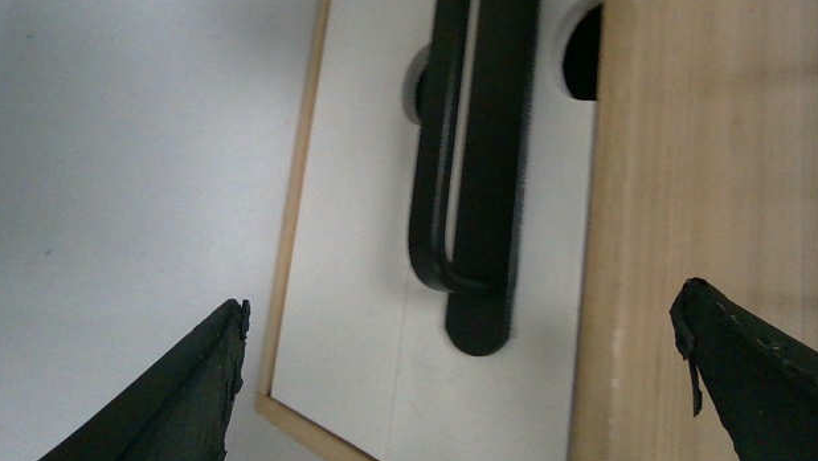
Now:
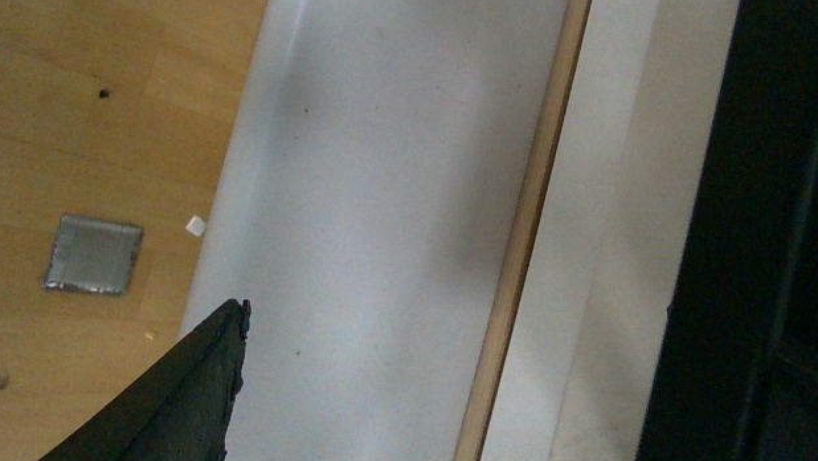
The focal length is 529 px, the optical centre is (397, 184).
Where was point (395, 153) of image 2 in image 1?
[138, 78]
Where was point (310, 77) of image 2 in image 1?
[31, 8]
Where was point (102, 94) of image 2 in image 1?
out of view
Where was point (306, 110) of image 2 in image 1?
[30, 36]
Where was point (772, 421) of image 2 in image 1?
on the gripper
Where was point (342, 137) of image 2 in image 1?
[75, 61]
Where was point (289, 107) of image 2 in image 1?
[10, 33]
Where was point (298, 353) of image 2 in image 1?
[49, 253]
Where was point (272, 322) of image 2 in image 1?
[14, 223]
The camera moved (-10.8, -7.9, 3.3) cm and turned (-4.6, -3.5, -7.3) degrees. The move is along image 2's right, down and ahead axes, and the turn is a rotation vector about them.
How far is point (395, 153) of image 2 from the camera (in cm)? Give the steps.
In image 1: (138, 78)
Lens distortion: small
With the camera's turn undone = (138, 78) rotated by (4.6, 3.5, 7.3) degrees = (190, 6)
Shift in x = 190 - 395 = -205 px
Pixels from centre = 190 - 397 = -207 px
Depth = (focal length × move right - pixels from centre × move ahead) / shift = (529 × (-10.8) - (-207) × 3.3) / (-205) = (-5713.2 - (-683.1)) / (-205) = -5030.1 / (-205) = 24.5 cm
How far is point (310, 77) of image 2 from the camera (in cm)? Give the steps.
In image 1: (31, 8)
Lens distortion: small
With the camera's turn undone = (31, 8) rotated by (4.6, 3.5, 7.3) degrees = (93, -76)
Shift in x = 93 - 310 = -217 px
Pixels from centre = 93 - 397 = -304 px
Depth = (focal length × move right - pixels from centre × move ahead) / shift = (529 × (-10.8) - (-304) × 3.3) / (-217) = (-5713.2 - (-1003.2)) / (-217) = -4710 / (-217) = 21.7 cm
